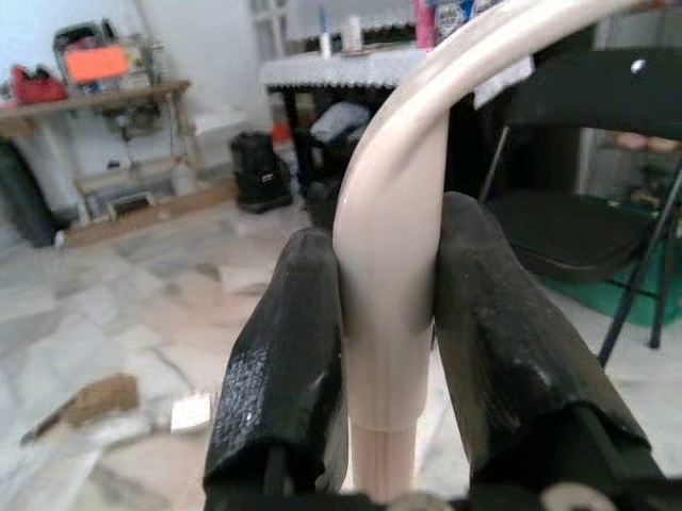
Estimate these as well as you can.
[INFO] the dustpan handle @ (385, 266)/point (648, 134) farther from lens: point (648, 134)
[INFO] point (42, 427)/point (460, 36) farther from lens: point (42, 427)
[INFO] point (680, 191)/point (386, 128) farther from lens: point (680, 191)
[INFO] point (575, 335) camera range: 68 mm
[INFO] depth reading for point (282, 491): 66 mm
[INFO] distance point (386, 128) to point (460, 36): 17 mm
